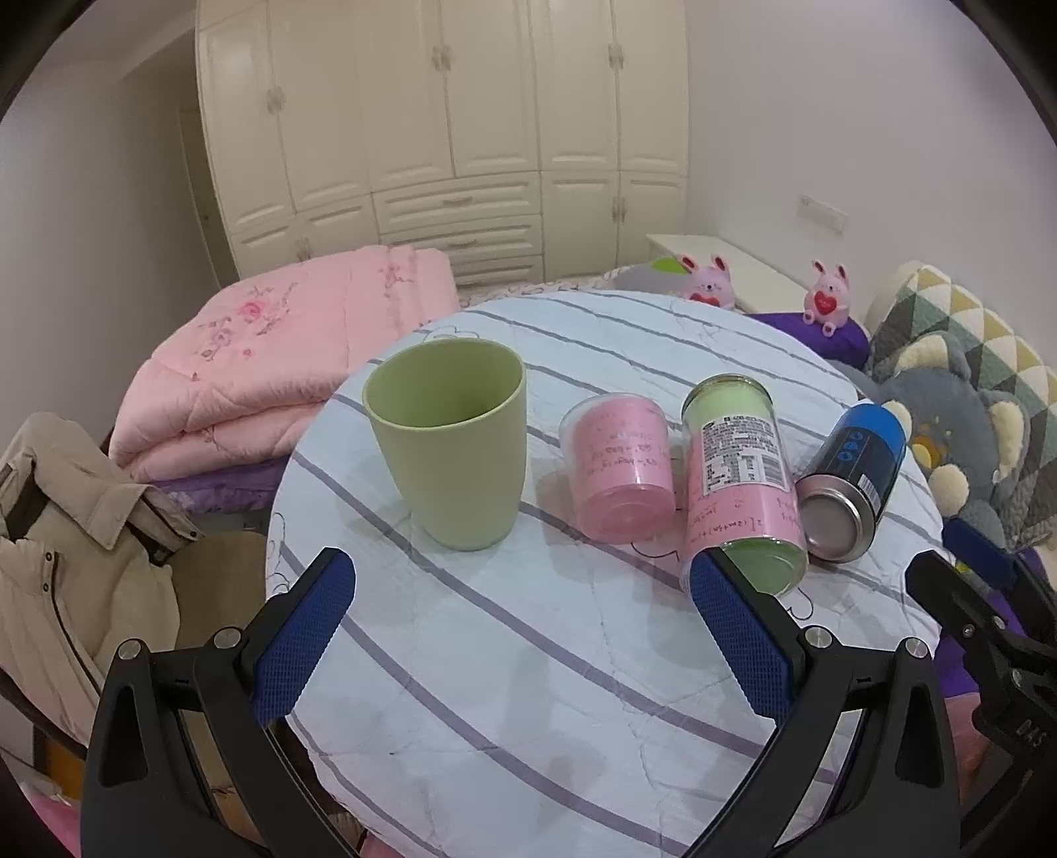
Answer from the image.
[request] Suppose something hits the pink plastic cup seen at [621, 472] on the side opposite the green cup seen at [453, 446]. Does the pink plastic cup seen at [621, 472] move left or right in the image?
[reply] Left
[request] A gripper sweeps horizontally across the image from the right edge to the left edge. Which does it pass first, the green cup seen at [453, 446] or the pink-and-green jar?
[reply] The pink-and-green jar
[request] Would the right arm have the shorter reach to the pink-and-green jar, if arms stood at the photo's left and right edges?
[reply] Yes
